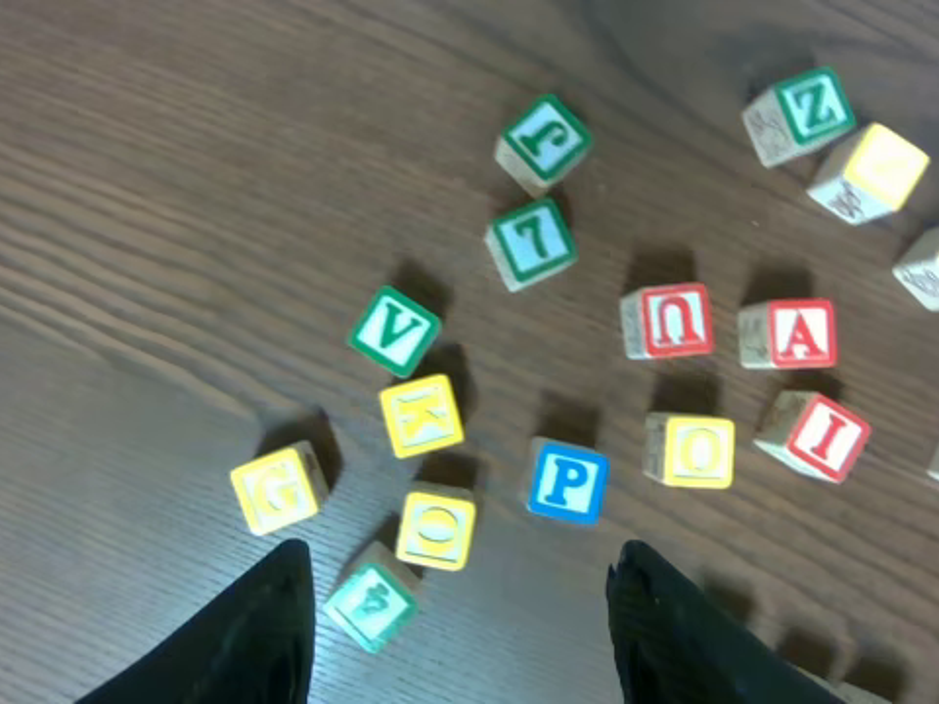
In a y-up frame laid over the photo, is the y component of the offset vector from the yellow-topped end cube located at (439, 515) toward the green-topped cube located at (546, 139) positive or negative? Answer: positive
Suppose the image is a map with north at the top. Is the yellow-topped end cube located at (439, 515) north of the green-topped cube located at (546, 139)? Answer: no
